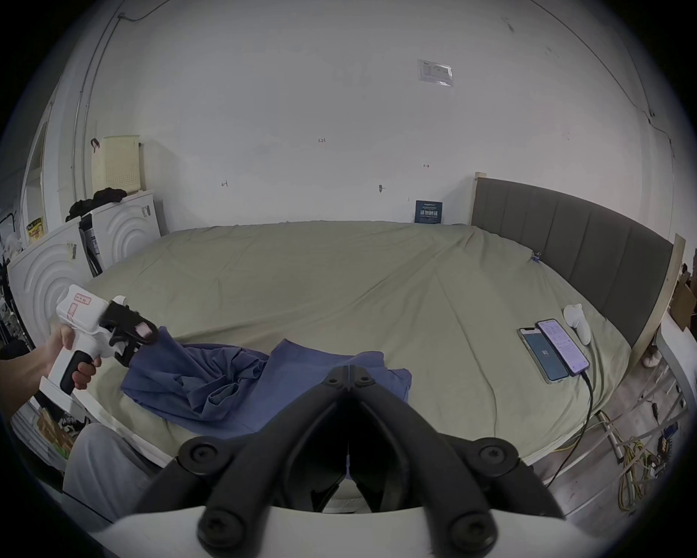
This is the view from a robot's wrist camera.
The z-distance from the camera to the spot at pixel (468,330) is 35.8 centimetres.
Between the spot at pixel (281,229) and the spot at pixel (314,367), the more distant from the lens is the spot at pixel (281,229).
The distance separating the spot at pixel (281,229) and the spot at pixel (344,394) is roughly 99.4 centimetres.
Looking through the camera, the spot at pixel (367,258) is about 63.8 centimetres away.
